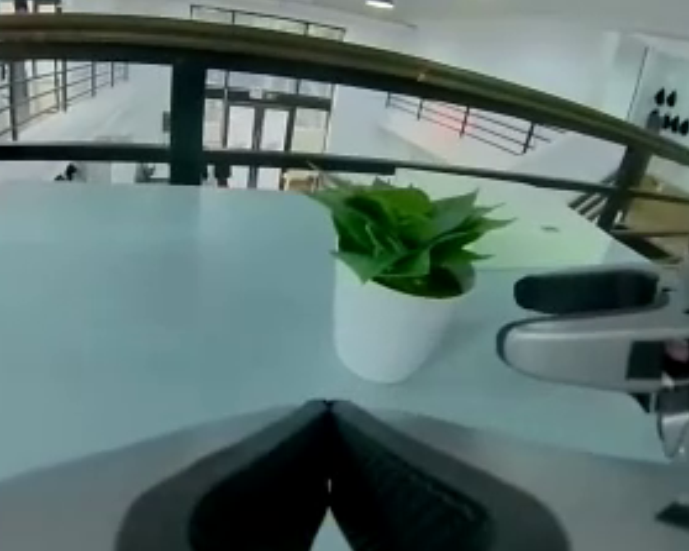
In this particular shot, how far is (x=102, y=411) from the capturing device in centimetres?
21.8

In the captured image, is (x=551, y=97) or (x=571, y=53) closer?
(x=551, y=97)

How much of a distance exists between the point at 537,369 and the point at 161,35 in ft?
2.069

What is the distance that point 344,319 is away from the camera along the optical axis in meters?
0.270

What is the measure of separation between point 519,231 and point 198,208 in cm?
45.6

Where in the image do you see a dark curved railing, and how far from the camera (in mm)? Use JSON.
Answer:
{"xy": [270, 40], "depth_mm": 530}

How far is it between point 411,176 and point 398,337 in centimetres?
42.5

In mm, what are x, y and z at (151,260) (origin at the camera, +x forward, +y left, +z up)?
(372, 207, 12)

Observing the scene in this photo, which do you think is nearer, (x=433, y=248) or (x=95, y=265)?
(x=433, y=248)

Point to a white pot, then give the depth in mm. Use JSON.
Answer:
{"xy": [396, 297], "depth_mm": 232}

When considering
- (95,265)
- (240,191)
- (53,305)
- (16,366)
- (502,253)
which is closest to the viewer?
(16,366)

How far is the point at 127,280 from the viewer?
0.335 metres

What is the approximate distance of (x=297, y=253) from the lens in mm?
451

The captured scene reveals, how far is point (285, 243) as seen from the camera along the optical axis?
46.5 centimetres

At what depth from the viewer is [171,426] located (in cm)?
22.5

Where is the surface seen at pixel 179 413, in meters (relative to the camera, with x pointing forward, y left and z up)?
(0.234, 0.109, -0.095)

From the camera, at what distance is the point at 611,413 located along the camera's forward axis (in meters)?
0.310

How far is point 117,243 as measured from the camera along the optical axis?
15.07 inches

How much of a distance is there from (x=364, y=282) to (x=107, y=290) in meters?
0.250
